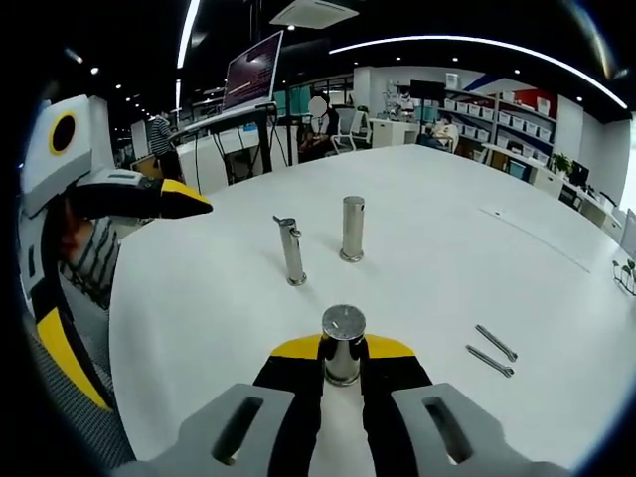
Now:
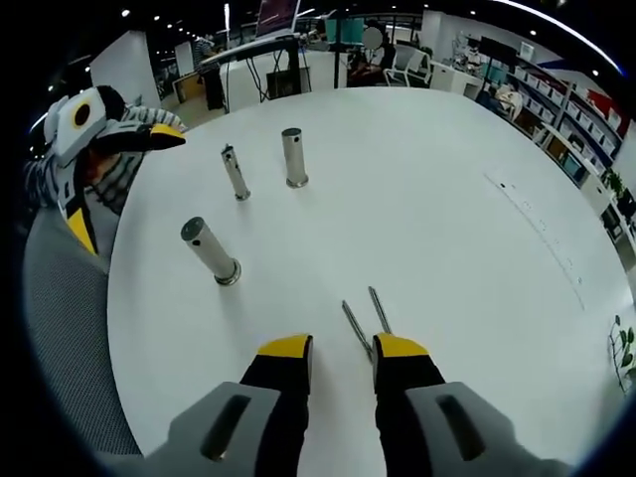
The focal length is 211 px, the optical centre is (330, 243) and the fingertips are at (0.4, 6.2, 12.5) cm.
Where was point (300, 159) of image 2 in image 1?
[359, 229]
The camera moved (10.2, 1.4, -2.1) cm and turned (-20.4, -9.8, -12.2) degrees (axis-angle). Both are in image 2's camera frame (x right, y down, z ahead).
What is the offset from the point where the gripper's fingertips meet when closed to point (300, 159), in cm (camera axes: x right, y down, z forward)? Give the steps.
Same point in image 1: (359, 229)
Lens distortion: small
With the camera's turn undone = (359, 229) rotated by (20.4, 9.8, 12.2) degrees = (413, 158)
Parallax in x = 413 - 300 = 113 px
Pixels from centre = 413 - 330 = 83 px
Depth = (focal length * move right - pixels from centre * move ahead) / parallax = (211 * 10.2 - 83 * (-2.1)) / 113 = (2152.2 - (-174.3)) / 113 = 2326.5 / 113 = 20.6 cm
Right of the camera: about -3.1 cm
Down from the camera: about -8.7 cm
Offset = (right, down, depth) - fingertips = (-3.1, -8.7, 20.6) - (0.4, 6.2, 12.5) = (-3.5, -14.9, 8.1) cm
Is that point where the fingertips would close? no
